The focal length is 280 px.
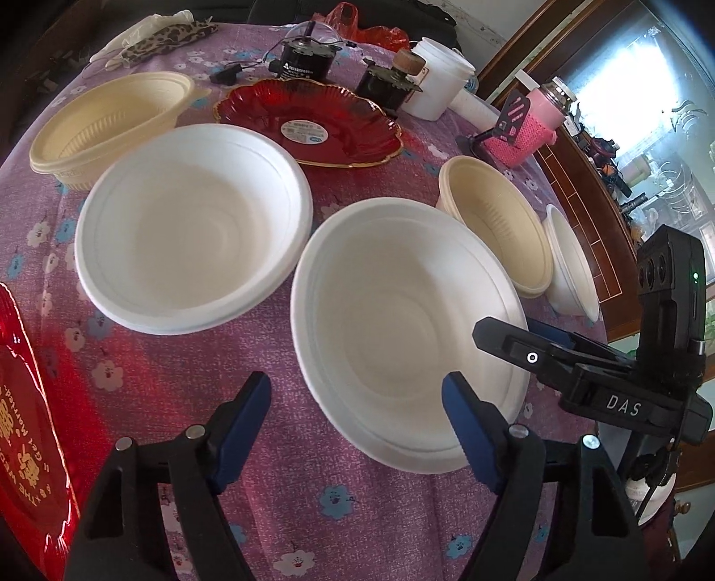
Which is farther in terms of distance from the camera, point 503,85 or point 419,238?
point 503,85

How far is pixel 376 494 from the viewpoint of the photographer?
0.138m

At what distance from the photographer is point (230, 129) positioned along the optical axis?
13.3 cm

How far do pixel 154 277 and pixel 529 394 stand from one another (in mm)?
322

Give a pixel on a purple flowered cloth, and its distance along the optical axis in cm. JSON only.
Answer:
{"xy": [170, 358], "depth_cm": 12.3}

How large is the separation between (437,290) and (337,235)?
0.092m

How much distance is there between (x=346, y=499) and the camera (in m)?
0.133

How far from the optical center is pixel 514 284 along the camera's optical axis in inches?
7.14

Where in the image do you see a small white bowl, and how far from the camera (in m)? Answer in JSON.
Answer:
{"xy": [572, 259], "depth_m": 0.294}

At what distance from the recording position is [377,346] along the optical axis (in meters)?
0.170

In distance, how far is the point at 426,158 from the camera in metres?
0.272

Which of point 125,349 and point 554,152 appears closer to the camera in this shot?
point 125,349

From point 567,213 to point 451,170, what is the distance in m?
0.935

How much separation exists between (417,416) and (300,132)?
244 millimetres

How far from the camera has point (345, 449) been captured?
143 millimetres

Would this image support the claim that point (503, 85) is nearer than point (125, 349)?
No

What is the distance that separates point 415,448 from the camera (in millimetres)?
115

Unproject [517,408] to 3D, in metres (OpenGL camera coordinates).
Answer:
(0.094, -0.063, -0.133)

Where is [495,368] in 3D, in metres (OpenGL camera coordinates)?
(0.090, -0.044, -0.159)

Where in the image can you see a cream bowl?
[103, 121]

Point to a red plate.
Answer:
[31, 402]
